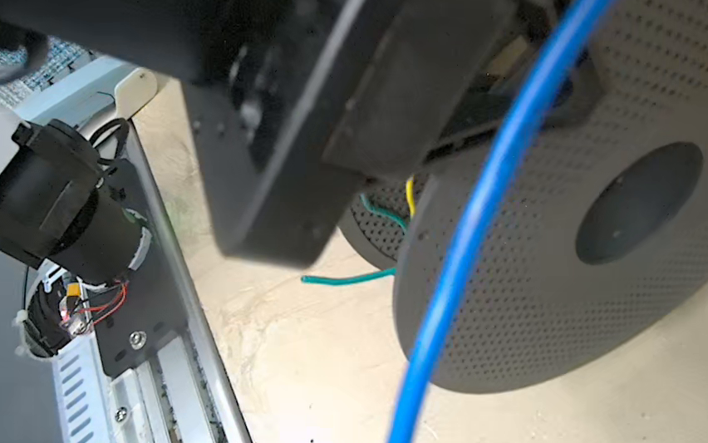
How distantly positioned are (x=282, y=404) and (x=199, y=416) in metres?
0.065

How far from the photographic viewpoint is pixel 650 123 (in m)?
0.165

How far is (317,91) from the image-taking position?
6.5 cm

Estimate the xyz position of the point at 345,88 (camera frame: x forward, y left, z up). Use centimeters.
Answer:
(6.5, 0.1, 1.5)

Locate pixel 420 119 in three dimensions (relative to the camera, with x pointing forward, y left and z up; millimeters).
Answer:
(70, -8, 12)

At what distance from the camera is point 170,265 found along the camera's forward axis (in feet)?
1.507

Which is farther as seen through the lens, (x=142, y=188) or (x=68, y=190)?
(x=142, y=188)

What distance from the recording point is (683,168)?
193 mm

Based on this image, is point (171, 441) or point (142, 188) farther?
point (142, 188)

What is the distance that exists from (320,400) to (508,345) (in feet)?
0.608

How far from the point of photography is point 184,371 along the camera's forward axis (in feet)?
1.357

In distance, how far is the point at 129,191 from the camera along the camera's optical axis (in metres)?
0.522

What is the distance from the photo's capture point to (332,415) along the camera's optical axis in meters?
0.354

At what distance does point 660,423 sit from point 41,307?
0.474 metres

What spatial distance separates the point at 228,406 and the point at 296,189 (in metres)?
0.346

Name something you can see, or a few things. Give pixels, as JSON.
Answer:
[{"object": "blue cable", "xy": [465, 248]}]

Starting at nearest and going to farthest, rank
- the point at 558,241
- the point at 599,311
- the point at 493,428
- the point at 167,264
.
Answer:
the point at 558,241
the point at 599,311
the point at 493,428
the point at 167,264

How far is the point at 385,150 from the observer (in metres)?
0.071
